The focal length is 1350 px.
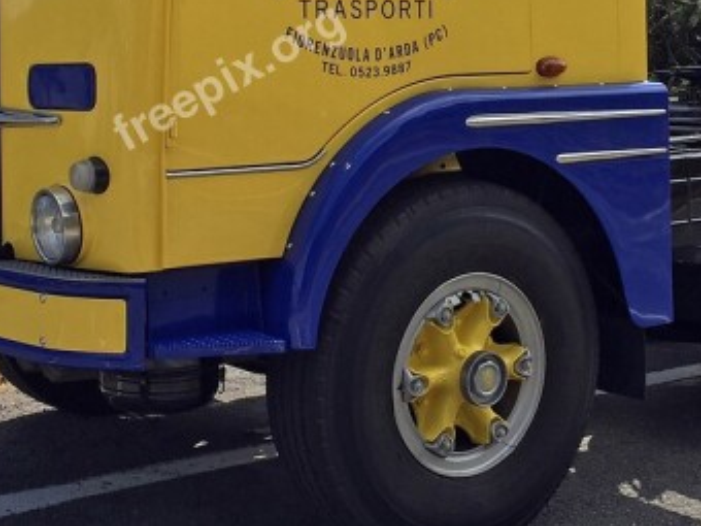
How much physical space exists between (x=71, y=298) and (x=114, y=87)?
564mm

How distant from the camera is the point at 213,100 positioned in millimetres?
3606

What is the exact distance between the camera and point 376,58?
12.9 feet

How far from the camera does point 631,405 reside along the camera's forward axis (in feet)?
19.7

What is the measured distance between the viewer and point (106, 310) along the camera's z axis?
3502 millimetres

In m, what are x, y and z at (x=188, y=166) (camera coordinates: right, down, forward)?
(-0.43, -0.26, 3.58)

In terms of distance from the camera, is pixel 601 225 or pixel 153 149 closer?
pixel 153 149

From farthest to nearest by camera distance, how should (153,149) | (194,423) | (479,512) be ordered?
(194,423) > (479,512) > (153,149)

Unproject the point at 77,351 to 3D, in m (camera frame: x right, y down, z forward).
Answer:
(-0.72, 0.23, 3.55)

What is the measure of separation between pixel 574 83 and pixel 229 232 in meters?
1.38

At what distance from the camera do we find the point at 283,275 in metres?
3.73

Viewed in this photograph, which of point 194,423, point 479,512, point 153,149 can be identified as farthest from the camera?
point 194,423

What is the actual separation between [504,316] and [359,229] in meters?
0.60

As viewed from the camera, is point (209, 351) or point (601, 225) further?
point (601, 225)

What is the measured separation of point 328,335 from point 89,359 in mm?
670

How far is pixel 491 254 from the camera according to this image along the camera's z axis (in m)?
4.08

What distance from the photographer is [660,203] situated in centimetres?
456

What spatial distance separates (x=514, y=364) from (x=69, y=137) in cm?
153

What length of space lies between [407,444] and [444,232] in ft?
2.05

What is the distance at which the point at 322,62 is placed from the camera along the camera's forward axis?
381 cm

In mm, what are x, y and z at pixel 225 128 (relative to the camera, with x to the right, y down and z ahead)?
(-338, -362, 3634)

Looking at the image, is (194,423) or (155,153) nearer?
(155,153)

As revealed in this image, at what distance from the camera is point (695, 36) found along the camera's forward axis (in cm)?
1491
